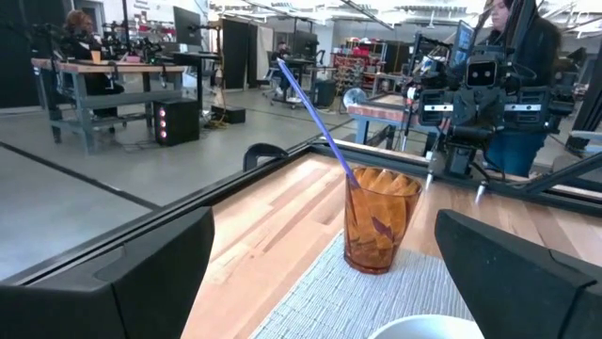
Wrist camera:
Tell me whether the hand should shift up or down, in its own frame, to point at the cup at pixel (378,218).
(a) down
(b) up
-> (a)
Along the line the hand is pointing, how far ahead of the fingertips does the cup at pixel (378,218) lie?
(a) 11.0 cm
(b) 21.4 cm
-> (b)
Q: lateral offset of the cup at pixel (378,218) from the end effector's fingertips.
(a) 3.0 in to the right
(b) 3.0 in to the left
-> (a)
